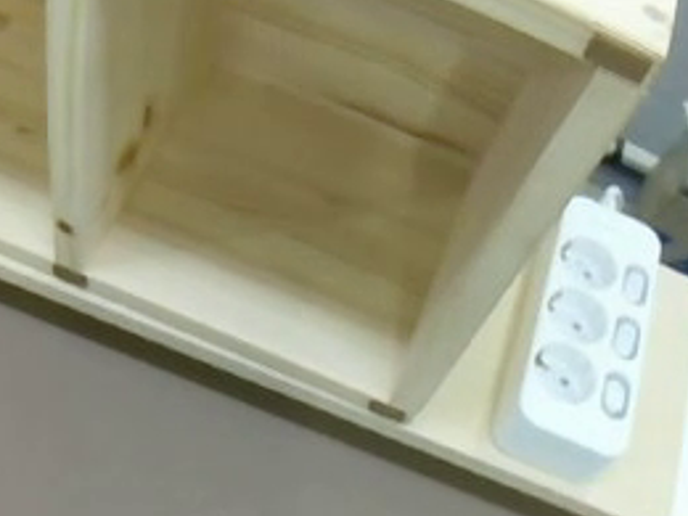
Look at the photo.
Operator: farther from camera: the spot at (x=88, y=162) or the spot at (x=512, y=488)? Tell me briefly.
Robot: The spot at (x=512, y=488) is more distant.
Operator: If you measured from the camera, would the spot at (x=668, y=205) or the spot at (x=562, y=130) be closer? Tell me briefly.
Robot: The nearer one is the spot at (x=562, y=130).
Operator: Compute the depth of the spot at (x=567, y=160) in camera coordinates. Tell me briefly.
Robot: Estimated at 34.0 cm.
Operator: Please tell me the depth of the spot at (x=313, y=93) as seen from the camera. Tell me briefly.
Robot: That's 60.8 cm.
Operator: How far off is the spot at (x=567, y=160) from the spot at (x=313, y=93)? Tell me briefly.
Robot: 29.3 cm
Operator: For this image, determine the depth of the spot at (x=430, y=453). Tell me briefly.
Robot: Approximately 52.6 cm.
